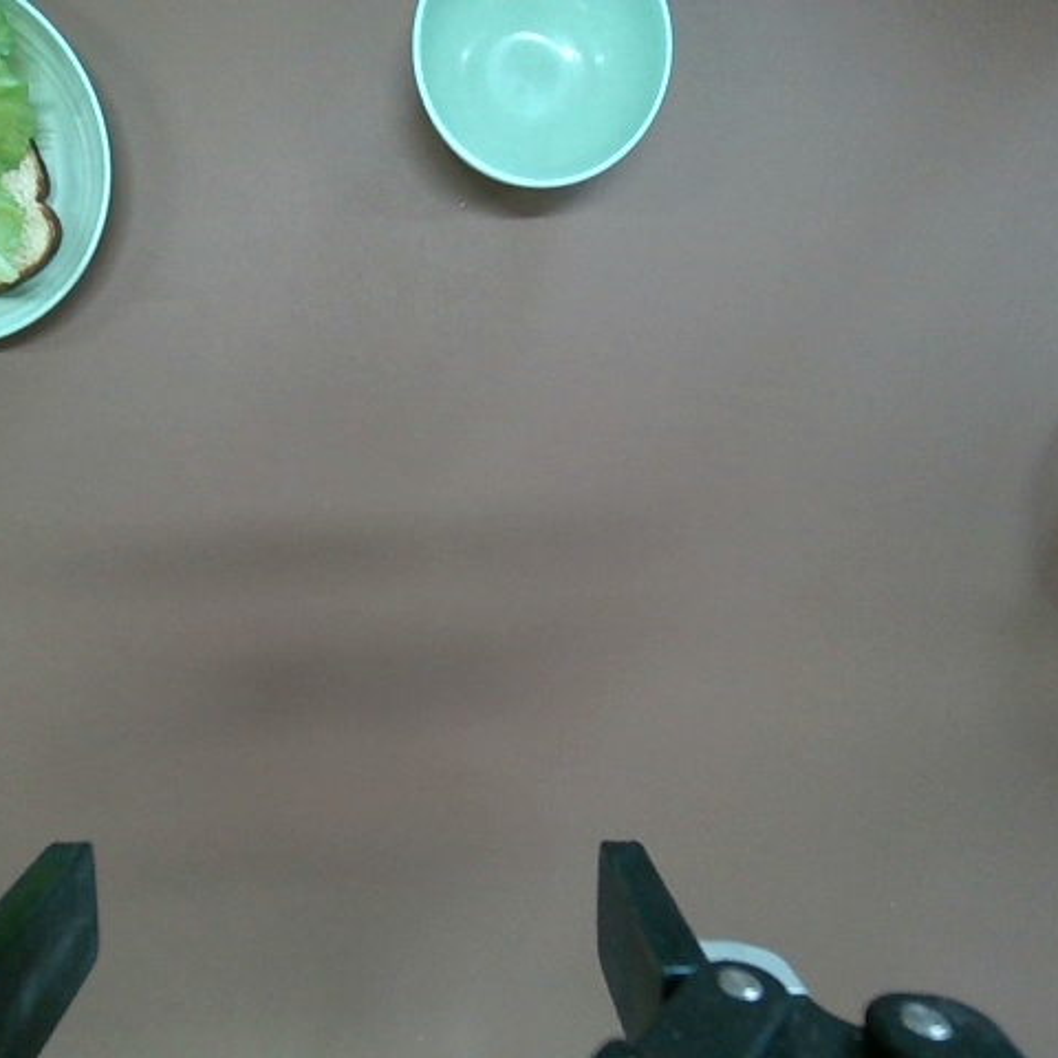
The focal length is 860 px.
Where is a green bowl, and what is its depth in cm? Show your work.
Position in the image: (541, 89)
Edge pixels: (422, 93), (664, 93)
Size in the image = 664 - 422 = 242 px
Real size ≈ 12.7 cm
Distance from the camera = focal length * real size / size in the image = 860 * 12.7 / 242 = 45.1 cm
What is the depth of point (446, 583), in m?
0.543
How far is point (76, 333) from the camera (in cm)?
50.0
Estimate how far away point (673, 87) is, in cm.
49.1
